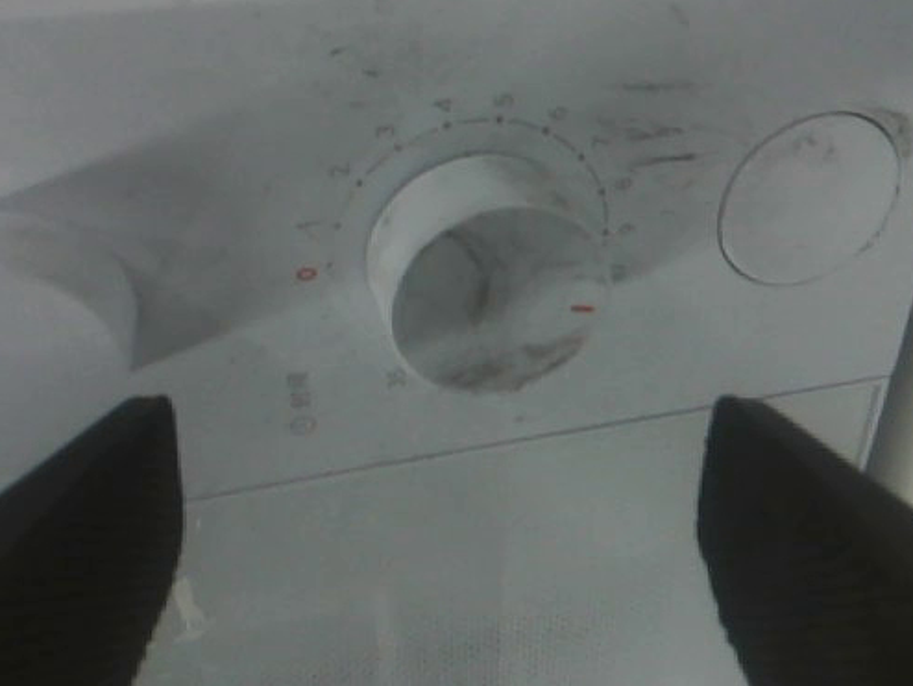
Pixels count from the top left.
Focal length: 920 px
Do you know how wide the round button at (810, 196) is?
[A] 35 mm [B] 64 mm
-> A
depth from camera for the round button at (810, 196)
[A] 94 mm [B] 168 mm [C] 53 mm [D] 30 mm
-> B
